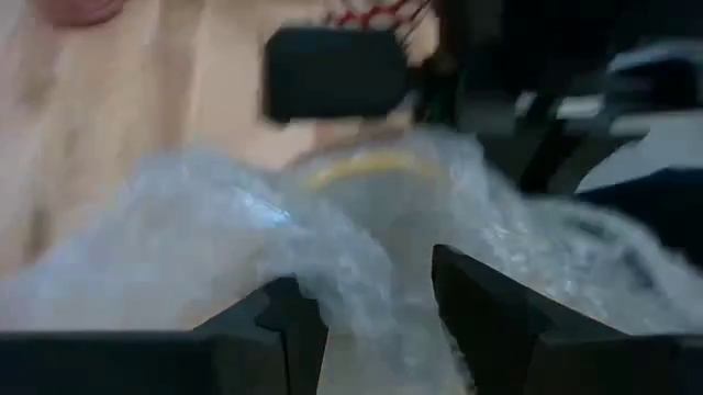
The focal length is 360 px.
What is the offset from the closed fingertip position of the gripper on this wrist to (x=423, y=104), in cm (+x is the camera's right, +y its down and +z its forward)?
(1.6, -5.6, 2.6)

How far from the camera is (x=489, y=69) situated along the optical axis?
0.396 feet

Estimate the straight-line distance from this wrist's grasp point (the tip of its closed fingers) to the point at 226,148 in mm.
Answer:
174

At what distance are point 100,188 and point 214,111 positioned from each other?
0.089 meters

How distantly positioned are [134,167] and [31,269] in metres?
0.076

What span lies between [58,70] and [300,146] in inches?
7.18

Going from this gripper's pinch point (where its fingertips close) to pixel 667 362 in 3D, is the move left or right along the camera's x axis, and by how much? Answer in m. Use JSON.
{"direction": "right", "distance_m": 0.022}

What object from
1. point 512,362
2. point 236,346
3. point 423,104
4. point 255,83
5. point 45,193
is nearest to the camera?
point 236,346

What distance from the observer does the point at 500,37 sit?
0.114 meters

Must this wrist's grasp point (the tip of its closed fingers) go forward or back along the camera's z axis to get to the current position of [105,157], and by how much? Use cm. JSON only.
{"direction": "forward", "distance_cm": 11.4}

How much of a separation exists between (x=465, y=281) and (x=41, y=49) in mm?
338

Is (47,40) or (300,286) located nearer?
(300,286)

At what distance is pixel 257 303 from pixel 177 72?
0.261 meters

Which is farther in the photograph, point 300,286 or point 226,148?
point 226,148

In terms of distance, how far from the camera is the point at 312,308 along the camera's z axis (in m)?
0.074

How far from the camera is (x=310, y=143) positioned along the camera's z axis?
0.837 ft

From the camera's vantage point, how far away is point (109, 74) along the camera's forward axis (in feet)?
0.846

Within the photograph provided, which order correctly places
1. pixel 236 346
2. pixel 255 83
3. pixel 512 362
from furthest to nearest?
pixel 255 83 > pixel 512 362 > pixel 236 346

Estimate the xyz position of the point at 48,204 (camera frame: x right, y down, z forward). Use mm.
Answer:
(-177, 1, 203)

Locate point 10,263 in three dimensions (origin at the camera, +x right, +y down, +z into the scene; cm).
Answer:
(-18.0, 3.2, 18.4)

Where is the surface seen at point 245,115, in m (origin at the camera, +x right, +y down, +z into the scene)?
(-0.080, -0.063, 0.259)

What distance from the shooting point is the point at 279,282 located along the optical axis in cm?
7.8

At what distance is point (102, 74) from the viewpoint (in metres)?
0.257

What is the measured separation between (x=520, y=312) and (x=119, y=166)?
24.2 centimetres

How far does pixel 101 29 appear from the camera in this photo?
0.916 ft

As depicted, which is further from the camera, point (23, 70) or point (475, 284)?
point (23, 70)

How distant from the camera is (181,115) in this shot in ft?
0.820
